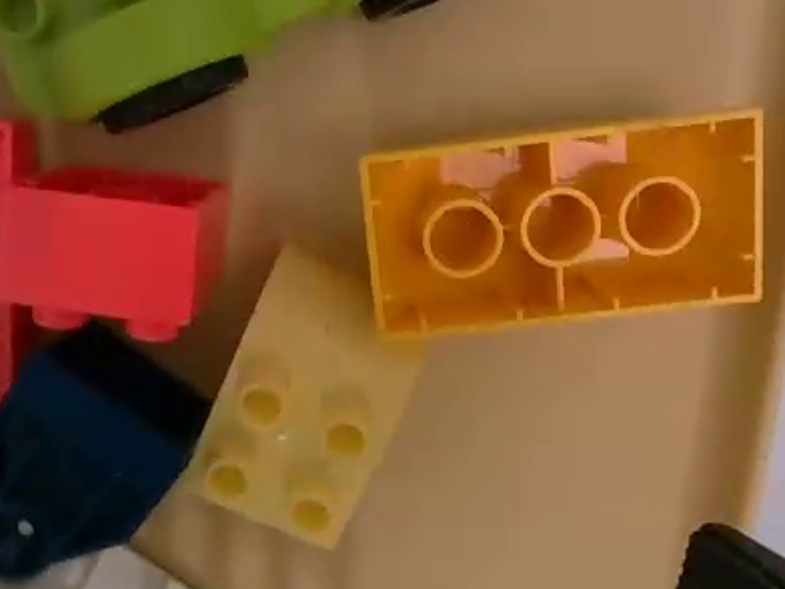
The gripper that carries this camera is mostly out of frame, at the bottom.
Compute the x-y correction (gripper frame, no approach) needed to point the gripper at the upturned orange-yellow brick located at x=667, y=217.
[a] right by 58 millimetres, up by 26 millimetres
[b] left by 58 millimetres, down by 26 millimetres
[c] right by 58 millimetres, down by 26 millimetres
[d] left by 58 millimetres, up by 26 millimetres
a
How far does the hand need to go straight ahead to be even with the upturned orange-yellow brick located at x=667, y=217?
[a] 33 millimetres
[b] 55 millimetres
b
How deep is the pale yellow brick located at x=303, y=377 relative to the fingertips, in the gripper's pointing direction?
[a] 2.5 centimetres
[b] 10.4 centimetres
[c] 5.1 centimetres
c
